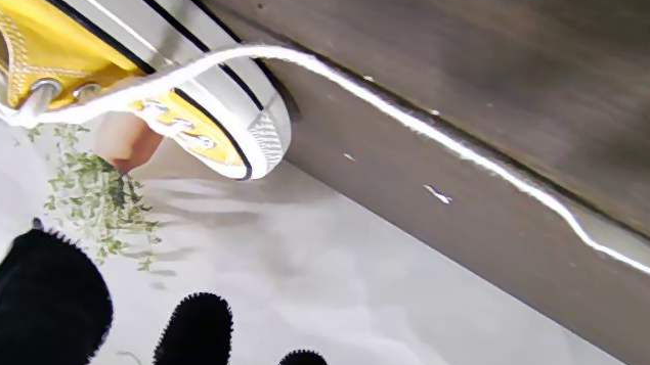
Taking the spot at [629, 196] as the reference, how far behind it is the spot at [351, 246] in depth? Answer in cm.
40.2 centimeters.
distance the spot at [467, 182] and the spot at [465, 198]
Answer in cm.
3.5 centimeters.
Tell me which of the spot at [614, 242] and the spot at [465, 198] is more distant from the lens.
The spot at [465, 198].
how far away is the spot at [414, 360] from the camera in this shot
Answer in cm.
52.7 centimeters.
